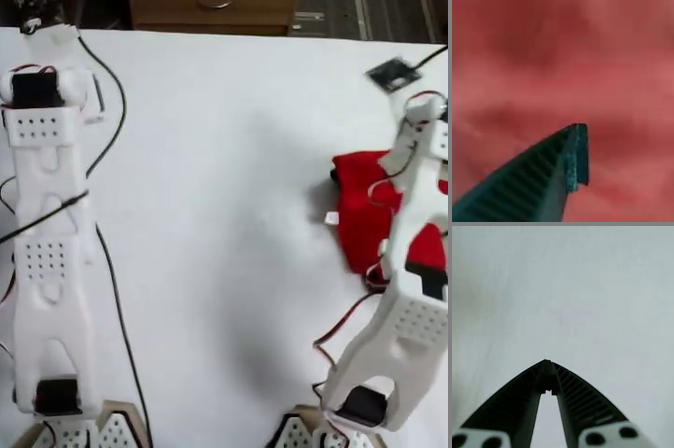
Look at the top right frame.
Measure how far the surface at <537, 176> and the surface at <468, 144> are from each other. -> 87 mm
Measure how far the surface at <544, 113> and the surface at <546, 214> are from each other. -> 82 mm
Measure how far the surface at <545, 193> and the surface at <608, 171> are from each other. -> 92 mm
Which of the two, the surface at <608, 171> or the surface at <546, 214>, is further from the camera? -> the surface at <608, 171>
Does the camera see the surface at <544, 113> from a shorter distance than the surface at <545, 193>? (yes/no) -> no
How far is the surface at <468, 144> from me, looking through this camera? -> 188 mm
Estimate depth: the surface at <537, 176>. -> 108 mm
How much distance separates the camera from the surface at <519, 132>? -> 186 mm
